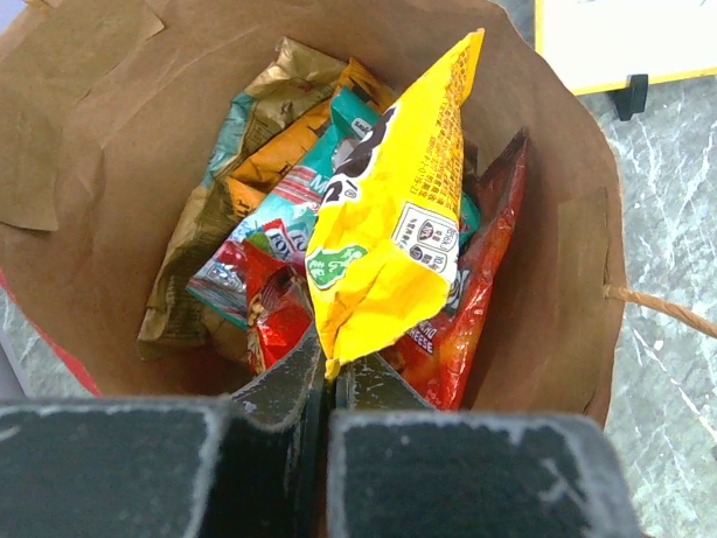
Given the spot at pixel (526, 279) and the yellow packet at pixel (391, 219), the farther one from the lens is the spot at pixel (526, 279).
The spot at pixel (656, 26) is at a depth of 37.0 cm.
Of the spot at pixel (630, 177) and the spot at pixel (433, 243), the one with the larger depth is the spot at pixel (630, 177).
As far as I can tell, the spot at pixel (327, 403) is 8.9 cm from the camera.
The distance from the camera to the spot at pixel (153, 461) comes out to 3.2 cm.
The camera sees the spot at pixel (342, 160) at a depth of 29.2 cm.
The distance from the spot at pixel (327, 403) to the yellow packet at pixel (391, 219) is 4.4 cm.
